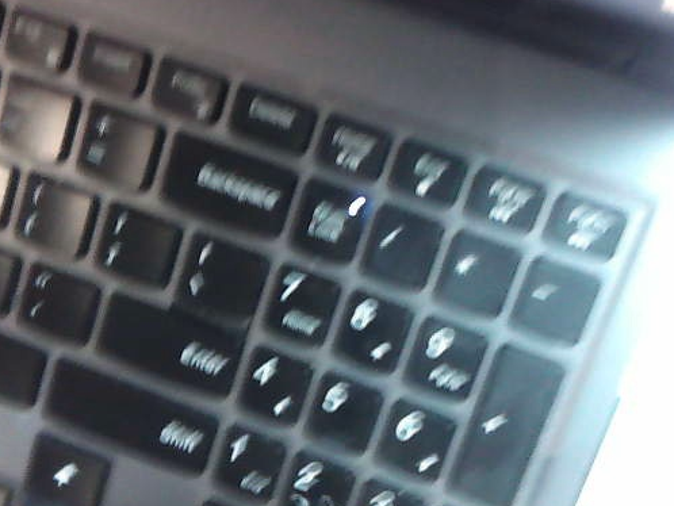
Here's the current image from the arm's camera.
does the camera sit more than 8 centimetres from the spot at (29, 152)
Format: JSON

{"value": true}

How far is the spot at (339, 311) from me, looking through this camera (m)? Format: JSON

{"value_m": 0.126}

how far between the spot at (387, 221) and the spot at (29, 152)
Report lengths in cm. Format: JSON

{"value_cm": 7.7}

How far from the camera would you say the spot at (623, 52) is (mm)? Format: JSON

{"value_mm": 105}

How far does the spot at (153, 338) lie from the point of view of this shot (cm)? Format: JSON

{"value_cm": 13.4}

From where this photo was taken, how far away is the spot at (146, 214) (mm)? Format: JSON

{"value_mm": 131}

